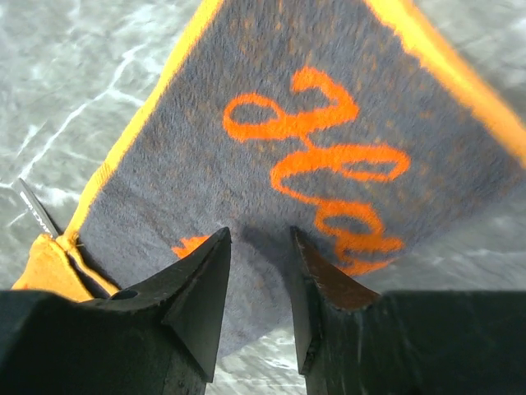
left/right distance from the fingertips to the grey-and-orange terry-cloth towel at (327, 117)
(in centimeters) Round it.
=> I'd say 3 cm right.
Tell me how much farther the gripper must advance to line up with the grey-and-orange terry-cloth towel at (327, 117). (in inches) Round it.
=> About 1 in along the axis.
